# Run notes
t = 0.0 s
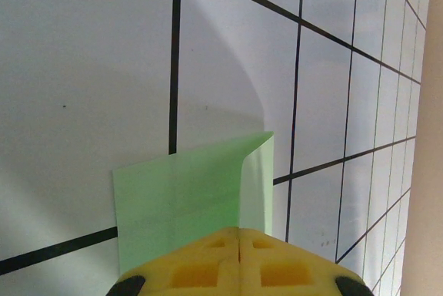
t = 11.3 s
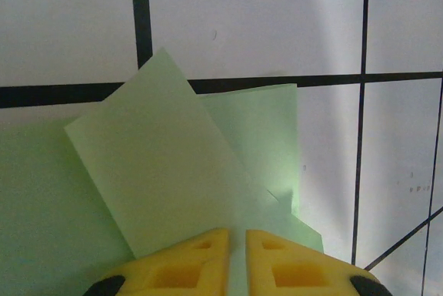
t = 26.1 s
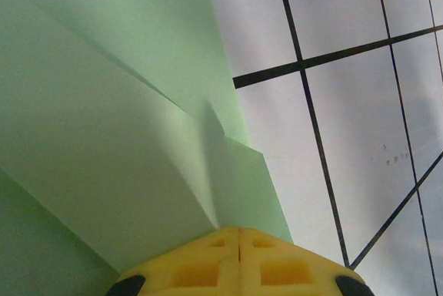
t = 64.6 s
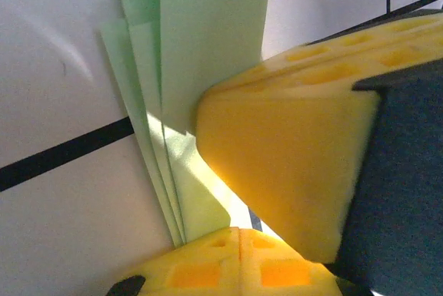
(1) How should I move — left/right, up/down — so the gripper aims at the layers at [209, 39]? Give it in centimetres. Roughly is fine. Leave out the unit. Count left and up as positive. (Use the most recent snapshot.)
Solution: [+1, +6]
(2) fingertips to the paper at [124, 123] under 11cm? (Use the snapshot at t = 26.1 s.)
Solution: yep
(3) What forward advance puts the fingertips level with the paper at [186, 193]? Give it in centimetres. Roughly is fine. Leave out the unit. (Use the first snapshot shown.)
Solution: 4
